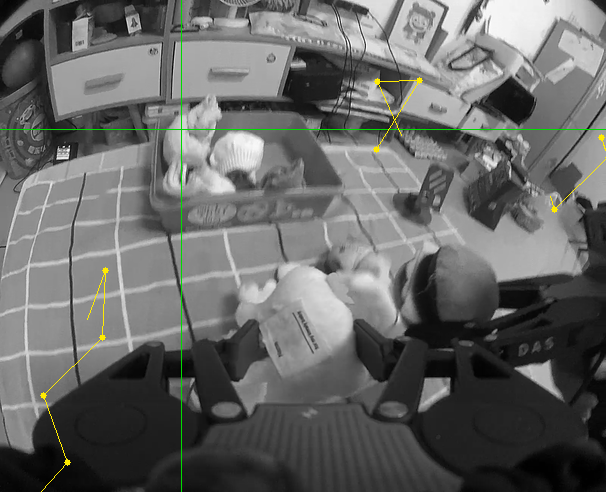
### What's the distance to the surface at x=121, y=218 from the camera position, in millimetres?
317 mm.

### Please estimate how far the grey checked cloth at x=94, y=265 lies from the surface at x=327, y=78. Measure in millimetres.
903 mm.

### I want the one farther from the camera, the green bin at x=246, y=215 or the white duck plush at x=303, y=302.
The green bin.

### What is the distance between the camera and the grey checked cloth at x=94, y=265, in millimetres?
269 mm.

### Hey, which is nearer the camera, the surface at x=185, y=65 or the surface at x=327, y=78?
The surface at x=185, y=65.

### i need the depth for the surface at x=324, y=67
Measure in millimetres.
829 mm.

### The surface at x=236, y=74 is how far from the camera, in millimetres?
722 mm.

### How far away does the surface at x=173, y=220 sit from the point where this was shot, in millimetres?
312 mm.

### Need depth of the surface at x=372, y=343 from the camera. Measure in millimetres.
118 mm.

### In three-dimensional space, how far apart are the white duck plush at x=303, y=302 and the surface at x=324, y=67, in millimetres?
982 mm.

